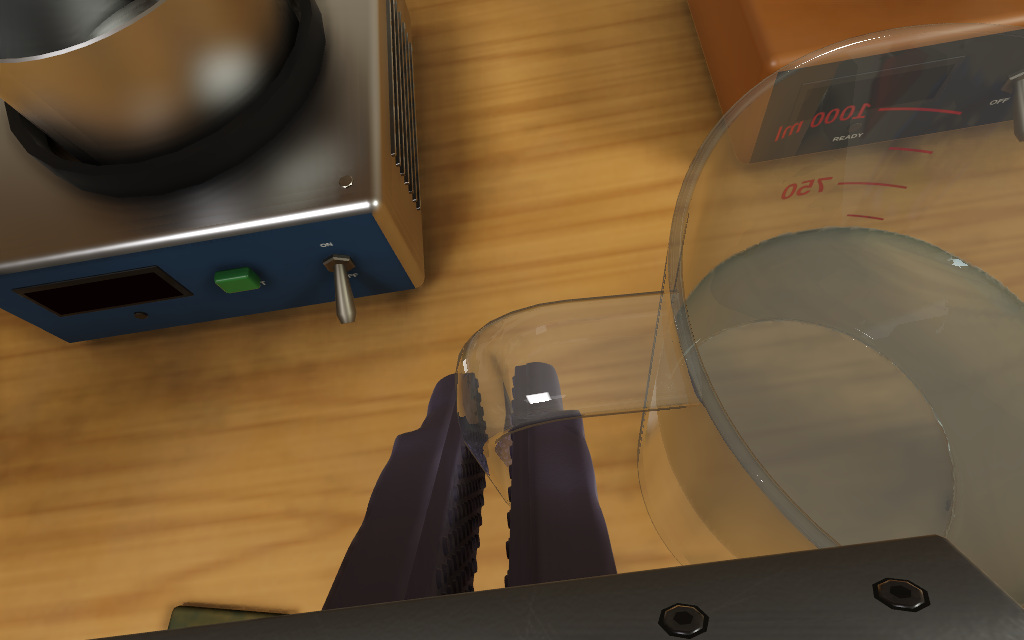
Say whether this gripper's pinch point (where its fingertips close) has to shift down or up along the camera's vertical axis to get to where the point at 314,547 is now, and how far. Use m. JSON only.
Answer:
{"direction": "down", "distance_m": 0.074}

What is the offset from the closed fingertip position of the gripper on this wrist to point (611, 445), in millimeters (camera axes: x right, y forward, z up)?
(46, 100, -30)

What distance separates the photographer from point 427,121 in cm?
37.3

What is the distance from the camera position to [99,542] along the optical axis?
296mm

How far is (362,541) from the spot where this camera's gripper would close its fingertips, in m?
0.082

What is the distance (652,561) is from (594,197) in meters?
0.178

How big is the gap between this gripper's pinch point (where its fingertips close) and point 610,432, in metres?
0.115

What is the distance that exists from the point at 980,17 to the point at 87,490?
1.439ft

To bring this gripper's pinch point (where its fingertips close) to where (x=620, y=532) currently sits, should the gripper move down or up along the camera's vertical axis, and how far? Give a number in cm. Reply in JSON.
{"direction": "down", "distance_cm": 6.3}

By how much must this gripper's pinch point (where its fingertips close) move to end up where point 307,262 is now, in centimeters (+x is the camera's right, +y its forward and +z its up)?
(-8.6, 10.1, 5.0)

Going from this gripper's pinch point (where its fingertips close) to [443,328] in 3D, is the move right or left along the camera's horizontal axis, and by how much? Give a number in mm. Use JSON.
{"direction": "left", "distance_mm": 30}

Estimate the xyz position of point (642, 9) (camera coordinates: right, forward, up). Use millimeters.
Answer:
(78, 387, 184)

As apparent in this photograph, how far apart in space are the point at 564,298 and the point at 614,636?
0.257 meters

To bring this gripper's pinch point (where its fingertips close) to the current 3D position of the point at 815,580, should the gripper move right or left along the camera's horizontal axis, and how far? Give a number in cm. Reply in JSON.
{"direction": "right", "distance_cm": 3.4}

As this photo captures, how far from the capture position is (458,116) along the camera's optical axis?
37.2cm

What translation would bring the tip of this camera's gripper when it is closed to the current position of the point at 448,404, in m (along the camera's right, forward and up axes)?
(-0.012, -0.025, 0.004)

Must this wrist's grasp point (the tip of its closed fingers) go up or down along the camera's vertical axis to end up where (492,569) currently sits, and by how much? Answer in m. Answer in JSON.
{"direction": "down", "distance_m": 0.078}

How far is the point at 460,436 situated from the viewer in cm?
14.1

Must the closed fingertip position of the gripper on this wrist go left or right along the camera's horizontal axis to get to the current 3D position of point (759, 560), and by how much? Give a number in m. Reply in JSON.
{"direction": "right", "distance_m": 0.030}

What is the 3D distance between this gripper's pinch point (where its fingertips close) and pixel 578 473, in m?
0.070
